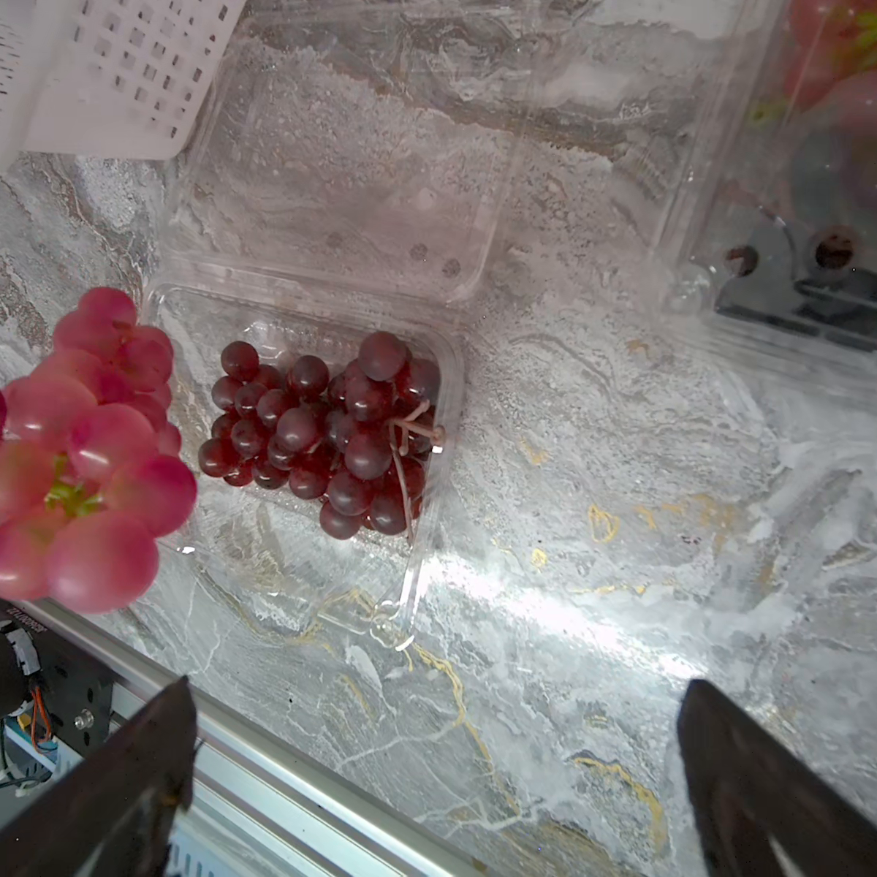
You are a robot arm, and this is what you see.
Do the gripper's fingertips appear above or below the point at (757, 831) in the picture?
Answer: above
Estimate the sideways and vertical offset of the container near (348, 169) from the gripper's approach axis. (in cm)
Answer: left: 4.4, then up: 8.7
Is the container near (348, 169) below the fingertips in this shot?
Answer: no
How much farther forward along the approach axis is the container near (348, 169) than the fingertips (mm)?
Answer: 224
